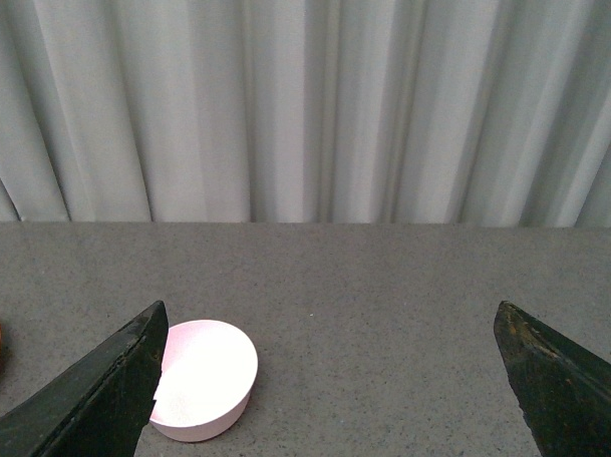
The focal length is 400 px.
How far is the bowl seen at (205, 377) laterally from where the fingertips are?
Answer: Close to 10.1 cm to the left.
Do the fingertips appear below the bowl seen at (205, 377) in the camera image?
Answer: No.
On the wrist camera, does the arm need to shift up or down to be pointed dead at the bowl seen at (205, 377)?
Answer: The answer is down.
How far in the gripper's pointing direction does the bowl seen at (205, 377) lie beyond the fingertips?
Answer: Looks like 21.2 cm.
